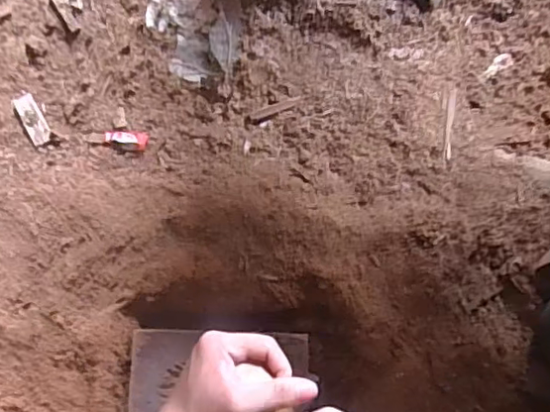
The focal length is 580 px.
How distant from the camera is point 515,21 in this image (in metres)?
0.76

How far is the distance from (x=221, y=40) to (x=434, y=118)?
26.3 cm

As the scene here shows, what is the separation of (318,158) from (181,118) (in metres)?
0.16

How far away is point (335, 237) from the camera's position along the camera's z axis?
63.6cm

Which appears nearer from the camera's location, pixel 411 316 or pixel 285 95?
pixel 411 316

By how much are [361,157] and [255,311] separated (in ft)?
0.70

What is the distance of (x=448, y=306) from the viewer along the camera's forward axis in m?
0.61

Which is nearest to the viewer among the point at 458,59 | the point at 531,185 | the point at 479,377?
the point at 479,377

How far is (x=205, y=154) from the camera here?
2.166 feet

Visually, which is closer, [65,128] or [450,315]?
[450,315]

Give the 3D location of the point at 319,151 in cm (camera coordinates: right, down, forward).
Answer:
(5.0, -6.0, 67.8)

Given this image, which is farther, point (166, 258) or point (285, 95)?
point (285, 95)

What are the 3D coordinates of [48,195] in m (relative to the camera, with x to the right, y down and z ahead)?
(-0.248, -0.009, 0.640)

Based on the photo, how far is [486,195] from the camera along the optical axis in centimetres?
66.4

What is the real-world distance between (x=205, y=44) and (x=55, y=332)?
366 millimetres

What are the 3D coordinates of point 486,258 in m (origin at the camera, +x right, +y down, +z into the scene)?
(0.229, 0.059, 0.634)

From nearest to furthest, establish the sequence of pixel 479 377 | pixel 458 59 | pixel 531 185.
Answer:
1. pixel 479 377
2. pixel 531 185
3. pixel 458 59

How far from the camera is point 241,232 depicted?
612 mm

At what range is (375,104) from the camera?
69.8 centimetres

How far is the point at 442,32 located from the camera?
0.74m

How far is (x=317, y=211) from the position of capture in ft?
2.11

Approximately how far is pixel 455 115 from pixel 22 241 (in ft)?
1.69

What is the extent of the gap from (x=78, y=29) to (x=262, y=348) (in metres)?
0.49
